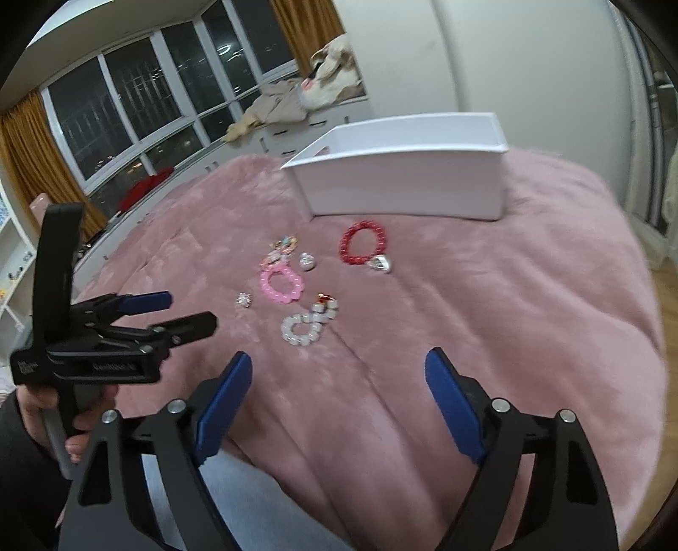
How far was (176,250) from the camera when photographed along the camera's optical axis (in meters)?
0.490

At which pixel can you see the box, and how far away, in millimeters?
(406, 186), 290 millimeters

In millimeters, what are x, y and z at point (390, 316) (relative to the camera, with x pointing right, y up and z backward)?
(47, -31, -233)

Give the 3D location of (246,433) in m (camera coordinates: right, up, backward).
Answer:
(-0.081, -0.132, -0.189)

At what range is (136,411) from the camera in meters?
0.236

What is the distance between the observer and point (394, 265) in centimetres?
27.5

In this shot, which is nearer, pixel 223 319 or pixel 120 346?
pixel 120 346

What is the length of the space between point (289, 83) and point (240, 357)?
7.233ft

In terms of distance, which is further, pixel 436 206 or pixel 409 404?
pixel 436 206

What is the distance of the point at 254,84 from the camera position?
2009 millimetres

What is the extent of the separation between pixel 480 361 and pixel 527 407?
54 mm

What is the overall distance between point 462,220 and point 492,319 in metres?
0.150

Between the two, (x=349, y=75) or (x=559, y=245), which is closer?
(x=559, y=245)

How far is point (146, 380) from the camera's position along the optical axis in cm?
10.6

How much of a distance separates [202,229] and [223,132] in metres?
2.613

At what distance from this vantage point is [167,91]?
1.671 metres

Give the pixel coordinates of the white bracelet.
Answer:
(307, 324)

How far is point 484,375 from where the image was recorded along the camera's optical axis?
160 millimetres

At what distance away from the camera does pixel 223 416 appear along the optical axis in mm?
77
